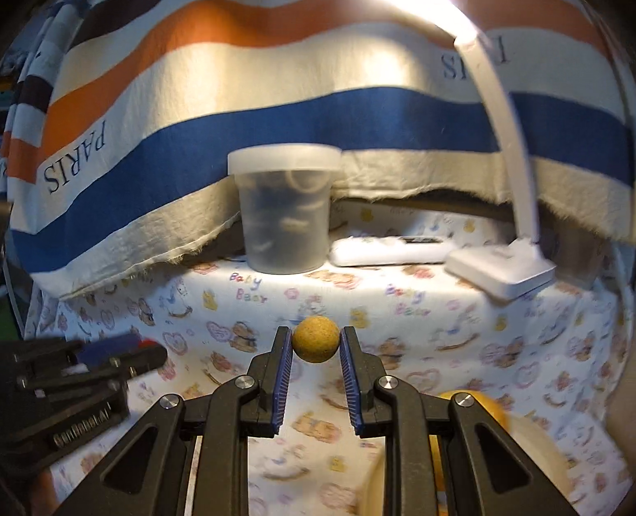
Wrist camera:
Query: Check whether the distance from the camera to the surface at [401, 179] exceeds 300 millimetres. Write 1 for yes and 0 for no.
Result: 0
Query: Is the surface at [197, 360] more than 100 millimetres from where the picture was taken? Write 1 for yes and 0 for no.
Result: 1
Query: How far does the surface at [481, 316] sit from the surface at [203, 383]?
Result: ~291 millimetres.
